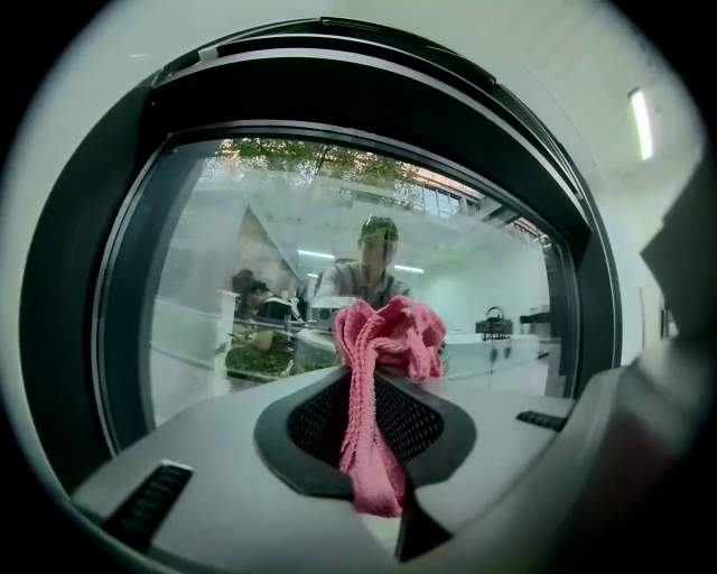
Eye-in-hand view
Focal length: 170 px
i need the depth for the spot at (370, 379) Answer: ~9 cm
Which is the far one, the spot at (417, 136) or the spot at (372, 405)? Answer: the spot at (417, 136)
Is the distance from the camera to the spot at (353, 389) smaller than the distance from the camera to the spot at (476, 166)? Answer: yes
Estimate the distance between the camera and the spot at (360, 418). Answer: ~8 cm
